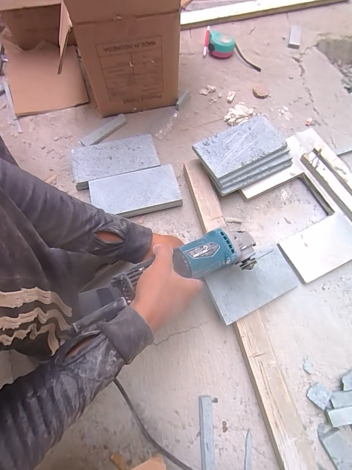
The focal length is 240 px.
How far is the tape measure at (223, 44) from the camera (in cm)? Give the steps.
Edges: (218, 32), (218, 58)
True span ≈ 8.3 cm
Span in the image = 58 - 32 = 26 px
Distance = focal length × true span / span in the image = 240 × 8.3 / 26 = 76.6 cm
